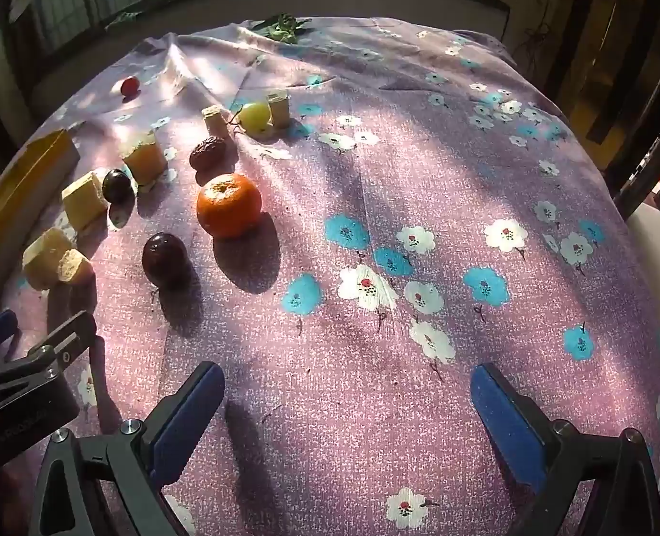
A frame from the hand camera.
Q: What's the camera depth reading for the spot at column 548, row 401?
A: 10.2cm.
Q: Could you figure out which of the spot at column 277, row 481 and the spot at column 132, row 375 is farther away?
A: The spot at column 132, row 375.
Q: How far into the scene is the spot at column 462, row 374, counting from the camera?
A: 11.4cm.
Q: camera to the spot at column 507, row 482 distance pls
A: 8.4cm.
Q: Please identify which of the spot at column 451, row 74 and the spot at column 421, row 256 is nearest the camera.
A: The spot at column 421, row 256.
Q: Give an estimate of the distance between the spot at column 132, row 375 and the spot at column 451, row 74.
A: 42.3cm.
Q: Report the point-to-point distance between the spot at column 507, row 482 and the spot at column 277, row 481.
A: 9.9cm.
